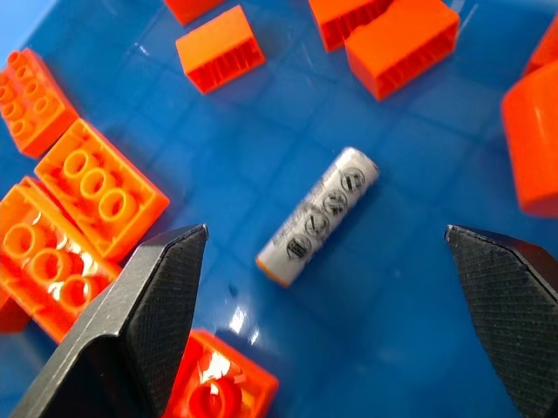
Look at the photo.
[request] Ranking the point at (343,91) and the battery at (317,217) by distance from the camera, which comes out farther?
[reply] The point at (343,91) is the more distant one.
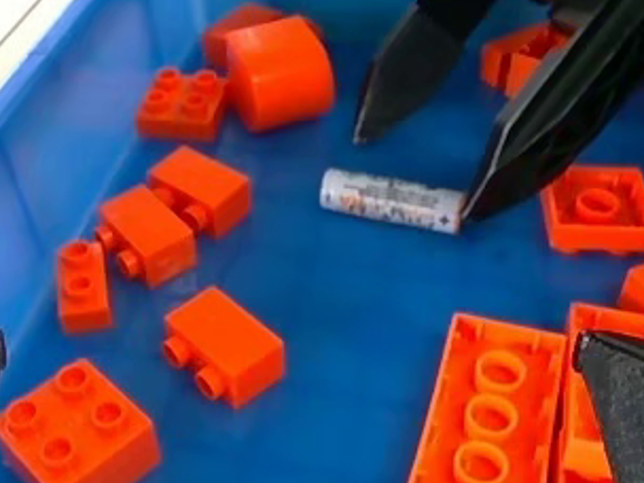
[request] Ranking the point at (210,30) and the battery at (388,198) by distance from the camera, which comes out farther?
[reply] The point at (210,30) is the more distant one.
